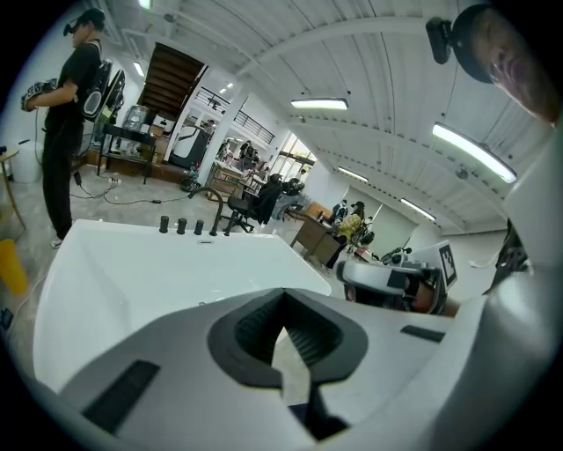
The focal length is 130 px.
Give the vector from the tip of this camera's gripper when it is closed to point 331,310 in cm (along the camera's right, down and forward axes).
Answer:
(2.4, -0.3, -3.8)

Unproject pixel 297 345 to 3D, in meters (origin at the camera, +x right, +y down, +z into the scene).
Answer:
(0.015, 0.095, 0.087)

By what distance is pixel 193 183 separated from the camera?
2.143m

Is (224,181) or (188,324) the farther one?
(224,181)

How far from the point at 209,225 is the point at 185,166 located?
66.65 inches

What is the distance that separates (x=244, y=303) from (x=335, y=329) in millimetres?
57

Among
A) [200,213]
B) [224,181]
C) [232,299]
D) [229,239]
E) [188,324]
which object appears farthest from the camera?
[224,181]

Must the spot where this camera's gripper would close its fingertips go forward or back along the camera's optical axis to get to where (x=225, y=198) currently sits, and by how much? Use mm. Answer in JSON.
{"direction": "forward", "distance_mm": 2615}

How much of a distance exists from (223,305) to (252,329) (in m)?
0.024

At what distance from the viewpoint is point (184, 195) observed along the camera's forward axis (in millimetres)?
1986

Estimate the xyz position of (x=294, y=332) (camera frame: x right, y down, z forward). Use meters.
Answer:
(0.012, 0.084, 0.091)

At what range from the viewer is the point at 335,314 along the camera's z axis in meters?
0.068

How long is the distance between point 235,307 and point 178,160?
3.278 meters

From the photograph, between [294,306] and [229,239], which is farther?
[229,239]

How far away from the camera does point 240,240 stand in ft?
2.669

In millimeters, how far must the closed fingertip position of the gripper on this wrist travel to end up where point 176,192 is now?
2622

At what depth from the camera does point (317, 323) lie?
0.071 m

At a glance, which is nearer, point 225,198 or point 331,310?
point 331,310

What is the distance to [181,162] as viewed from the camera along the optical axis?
2228mm

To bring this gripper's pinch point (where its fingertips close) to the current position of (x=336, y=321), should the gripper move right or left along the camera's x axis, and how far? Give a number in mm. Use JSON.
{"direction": "right", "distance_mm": 23}

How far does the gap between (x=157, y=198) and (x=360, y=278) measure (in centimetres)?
232.5

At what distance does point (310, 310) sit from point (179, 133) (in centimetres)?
333.8

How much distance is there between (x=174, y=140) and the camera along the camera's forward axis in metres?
1.877

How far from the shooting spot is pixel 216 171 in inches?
92.51

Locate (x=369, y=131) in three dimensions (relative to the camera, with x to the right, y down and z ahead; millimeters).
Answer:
(1641, -1786, 1850)

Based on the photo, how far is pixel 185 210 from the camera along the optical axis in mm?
1691

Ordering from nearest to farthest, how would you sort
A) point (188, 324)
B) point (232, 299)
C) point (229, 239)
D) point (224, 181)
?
1. point (188, 324)
2. point (232, 299)
3. point (229, 239)
4. point (224, 181)
